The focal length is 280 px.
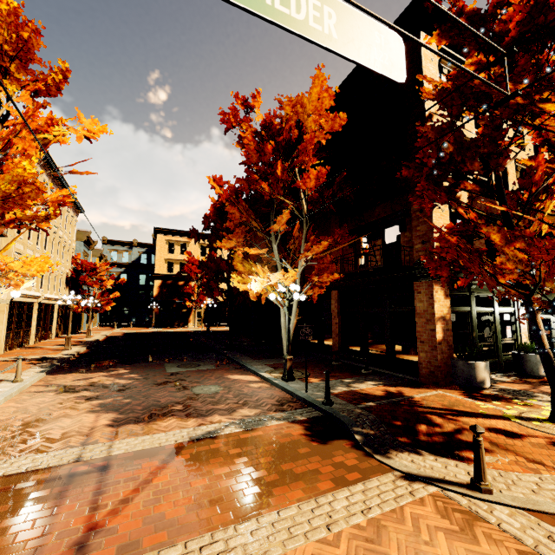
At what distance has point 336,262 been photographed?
13.1 metres

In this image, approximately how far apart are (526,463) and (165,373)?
37.1 feet

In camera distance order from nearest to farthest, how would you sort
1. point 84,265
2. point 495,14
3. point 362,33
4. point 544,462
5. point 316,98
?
point 362,33 → point 544,462 → point 495,14 → point 316,98 → point 84,265

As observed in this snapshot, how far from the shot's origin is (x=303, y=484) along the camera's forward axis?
4.17m

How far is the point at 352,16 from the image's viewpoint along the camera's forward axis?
2232 millimetres

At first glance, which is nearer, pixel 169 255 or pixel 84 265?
pixel 84 265

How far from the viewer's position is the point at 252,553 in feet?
9.78

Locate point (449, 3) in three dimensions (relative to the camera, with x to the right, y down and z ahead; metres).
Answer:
(4.23, -6.74, 6.81)

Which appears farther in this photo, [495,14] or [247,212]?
[247,212]

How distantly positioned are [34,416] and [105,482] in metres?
4.30

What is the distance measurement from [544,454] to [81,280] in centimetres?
3272

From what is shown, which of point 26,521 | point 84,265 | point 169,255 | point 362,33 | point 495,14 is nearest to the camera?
point 362,33

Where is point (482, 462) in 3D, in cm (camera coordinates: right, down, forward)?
(295, 266, 399)

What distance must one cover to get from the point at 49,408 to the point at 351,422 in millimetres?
7865

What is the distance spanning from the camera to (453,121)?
669 cm

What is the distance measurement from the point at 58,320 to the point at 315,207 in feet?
89.7

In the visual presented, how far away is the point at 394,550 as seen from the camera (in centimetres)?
304

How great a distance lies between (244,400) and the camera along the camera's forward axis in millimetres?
8125

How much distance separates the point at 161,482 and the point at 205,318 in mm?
41526

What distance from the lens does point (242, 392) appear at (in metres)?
8.90

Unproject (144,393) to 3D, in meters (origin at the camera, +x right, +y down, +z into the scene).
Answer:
(-4.22, 3.67, 8.79)

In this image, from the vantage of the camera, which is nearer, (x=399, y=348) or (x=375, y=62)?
(x=375, y=62)

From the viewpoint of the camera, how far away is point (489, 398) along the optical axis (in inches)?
313
